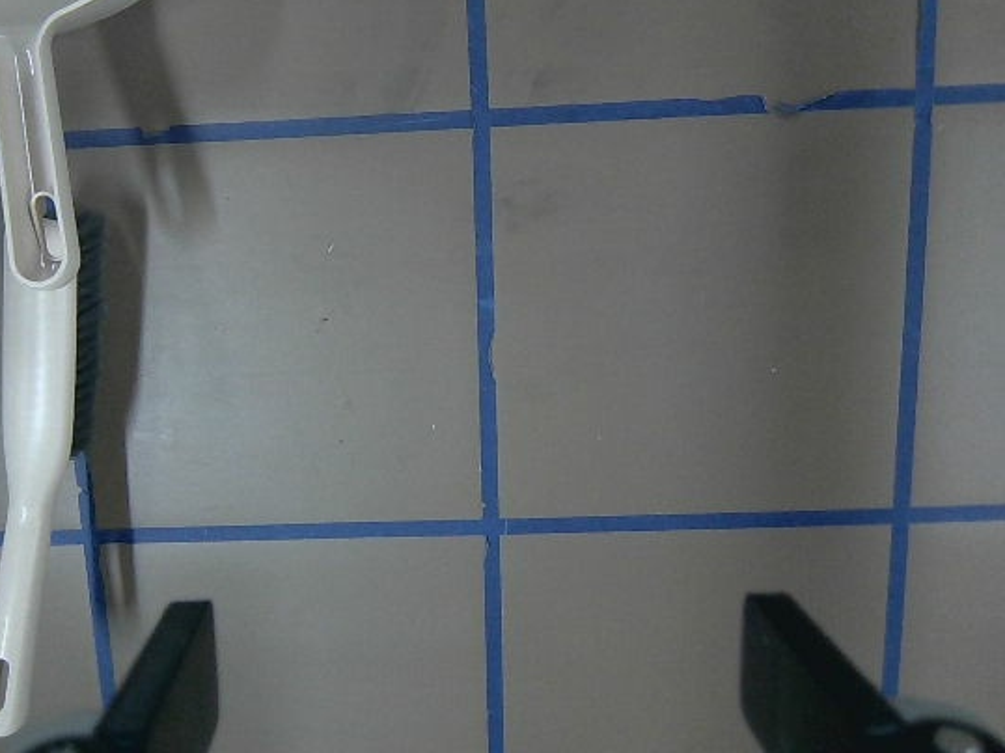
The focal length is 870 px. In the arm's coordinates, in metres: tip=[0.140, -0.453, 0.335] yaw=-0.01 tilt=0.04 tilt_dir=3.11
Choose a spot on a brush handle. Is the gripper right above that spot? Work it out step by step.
Brush handle: pixel (38, 315)
Where the gripper would land: (463, 347)
Error right in the image ≈ -0.218 m
Error up in the image ≈ 0.029 m
Image right, in the arm's axes = (cos(yaw), sin(yaw)) = (cos(-0.01), sin(-0.01)) = (1.000, -0.010)
Image up, in the arm's axes = (-sin(yaw), cos(yaw)) = (0.010, 1.000)
Move = error right × image right + error up × image up = -0.218 × (1.000, -0.010) + 0.029 × (0.010, 1.000) = (-0.218, 0.031) m
New position = tip + move = (0.140, -0.453) + (-0.218, 0.031) = (-0.078, -0.422) m
Length of the move = √((-0.218)² + 0.031²) = 0.220 m
Lined up (within 0.02 m)? 0.220 ≥ 0.02, so no
